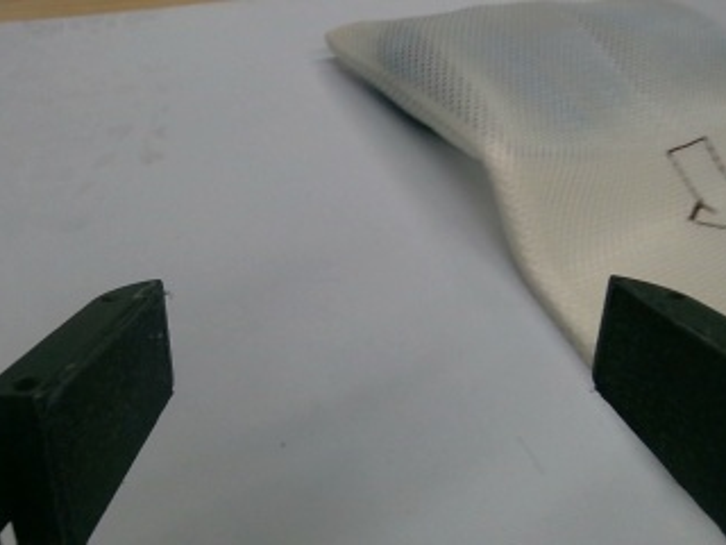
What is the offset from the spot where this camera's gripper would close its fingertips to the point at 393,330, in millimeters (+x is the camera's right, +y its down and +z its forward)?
(9, 15, 78)

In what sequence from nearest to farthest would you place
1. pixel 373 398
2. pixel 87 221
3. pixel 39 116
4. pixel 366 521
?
pixel 366 521 < pixel 373 398 < pixel 87 221 < pixel 39 116

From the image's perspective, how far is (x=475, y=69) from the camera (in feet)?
0.856

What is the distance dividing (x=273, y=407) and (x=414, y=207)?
0.123 metres

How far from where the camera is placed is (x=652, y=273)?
229mm

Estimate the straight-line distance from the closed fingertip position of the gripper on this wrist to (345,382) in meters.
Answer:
0.069

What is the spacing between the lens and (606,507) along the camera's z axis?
159mm

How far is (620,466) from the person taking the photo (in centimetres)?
16.8

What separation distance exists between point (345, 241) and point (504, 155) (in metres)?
0.085

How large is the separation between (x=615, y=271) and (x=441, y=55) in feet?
0.461

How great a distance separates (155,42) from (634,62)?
1.011ft

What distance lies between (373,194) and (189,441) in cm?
14.4

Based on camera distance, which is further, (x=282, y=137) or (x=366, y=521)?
(x=282, y=137)

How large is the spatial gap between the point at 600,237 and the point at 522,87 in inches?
3.53

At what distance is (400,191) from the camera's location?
0.819ft

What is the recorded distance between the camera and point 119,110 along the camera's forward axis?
0.271 m

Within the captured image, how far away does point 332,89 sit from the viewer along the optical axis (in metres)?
0.312

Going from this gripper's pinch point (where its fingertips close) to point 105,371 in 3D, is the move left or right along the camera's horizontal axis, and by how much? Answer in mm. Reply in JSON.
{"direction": "left", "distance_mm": 39}

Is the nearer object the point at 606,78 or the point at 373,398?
the point at 373,398

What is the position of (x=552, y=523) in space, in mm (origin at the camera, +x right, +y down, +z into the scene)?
(57, 76, 153)

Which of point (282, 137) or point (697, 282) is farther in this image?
point (282, 137)

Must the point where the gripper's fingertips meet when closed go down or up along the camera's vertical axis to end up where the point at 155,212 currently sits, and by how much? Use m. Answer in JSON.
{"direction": "up", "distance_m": 0.035}

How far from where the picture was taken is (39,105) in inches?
10.46

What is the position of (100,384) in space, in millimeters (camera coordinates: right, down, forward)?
(-37, 16, 67)

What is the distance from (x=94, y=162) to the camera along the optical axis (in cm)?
23.9

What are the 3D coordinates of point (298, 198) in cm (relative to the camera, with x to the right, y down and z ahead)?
(-3.2, -3.6, 23.6)

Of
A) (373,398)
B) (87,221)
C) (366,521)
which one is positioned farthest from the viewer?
(87,221)
